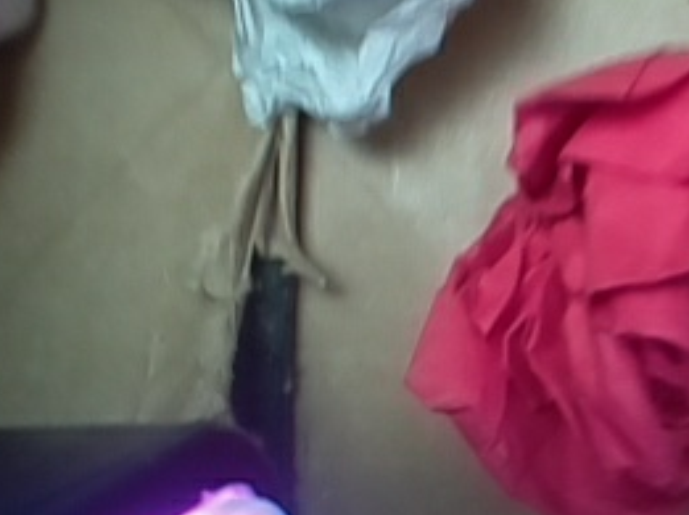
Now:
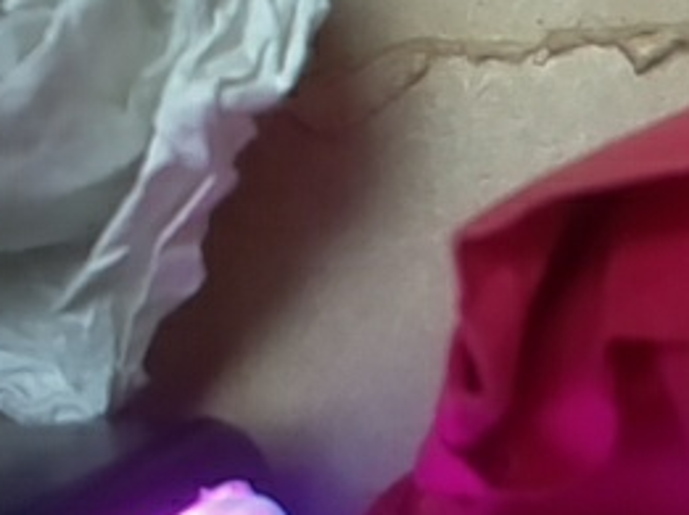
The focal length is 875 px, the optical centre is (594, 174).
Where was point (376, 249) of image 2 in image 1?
[533, 69]
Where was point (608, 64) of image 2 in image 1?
out of view
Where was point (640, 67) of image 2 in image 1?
out of view
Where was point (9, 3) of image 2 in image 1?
out of view
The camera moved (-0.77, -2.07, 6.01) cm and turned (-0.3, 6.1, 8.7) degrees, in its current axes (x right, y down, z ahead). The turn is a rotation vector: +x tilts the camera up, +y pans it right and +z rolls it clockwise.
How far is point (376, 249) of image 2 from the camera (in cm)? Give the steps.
Match in image 1: (533, 69)
Lens distortion: small
Without the rotation = (533, 69) rotated by (0.3, -6.1, -8.7) degrees = (423, 81)
Disparity in y = 81 - 249 = -168 px
Pixels from centre = 81 - 174 = -93 px
Depth = (focal length * move down - pixels from centre * move ahead) / disparity = (875 * (-2.07) - (-93) * 6.01) / (-168) = (-1811.25 - (-558.93)) / (-168) = -1252.32 / (-168) = 7.5 cm
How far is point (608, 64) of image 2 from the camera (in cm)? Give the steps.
Match in image 1: out of view, so can't triangulate
Estimated depth ~ 7.8 cm
